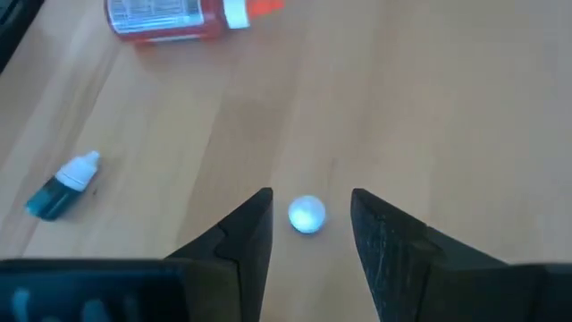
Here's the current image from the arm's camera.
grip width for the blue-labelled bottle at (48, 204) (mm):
19
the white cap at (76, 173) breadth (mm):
16
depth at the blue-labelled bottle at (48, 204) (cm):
17.2
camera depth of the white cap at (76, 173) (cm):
18.0
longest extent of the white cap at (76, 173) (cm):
2.4
